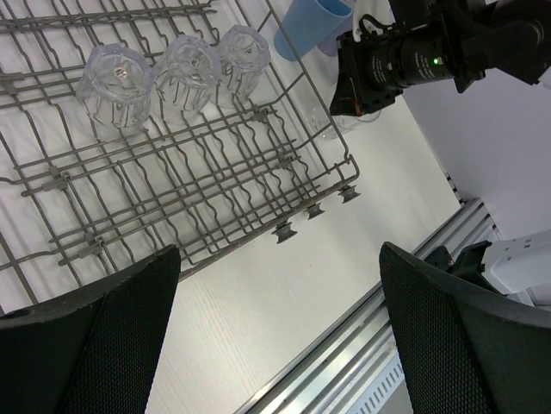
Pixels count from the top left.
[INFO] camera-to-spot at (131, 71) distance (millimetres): 352
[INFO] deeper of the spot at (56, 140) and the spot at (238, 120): spot at (238, 120)
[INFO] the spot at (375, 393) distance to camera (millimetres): 509
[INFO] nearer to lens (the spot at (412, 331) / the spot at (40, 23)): spot at (412, 331)
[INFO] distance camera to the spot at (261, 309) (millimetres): 456
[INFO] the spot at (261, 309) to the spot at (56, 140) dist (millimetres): 324
